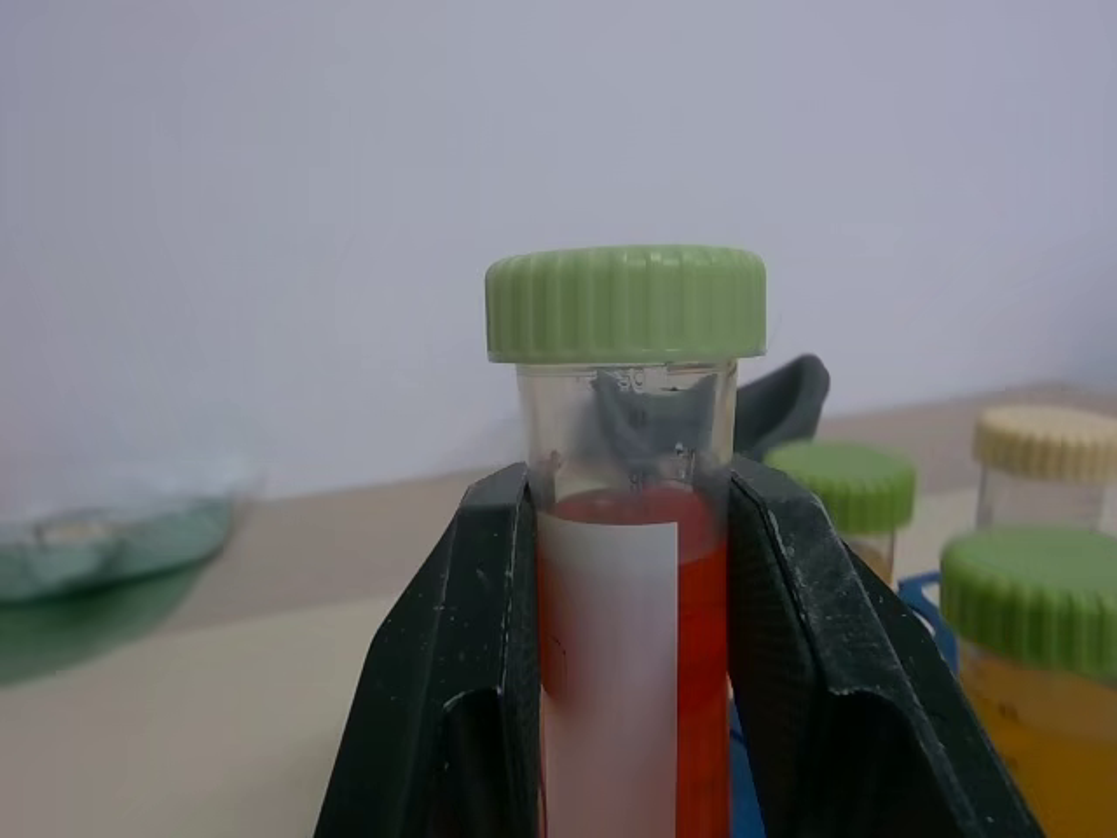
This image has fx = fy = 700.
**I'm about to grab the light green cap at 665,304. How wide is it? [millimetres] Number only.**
11

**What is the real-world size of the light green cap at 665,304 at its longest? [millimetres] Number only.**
31

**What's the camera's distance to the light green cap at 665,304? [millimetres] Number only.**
70

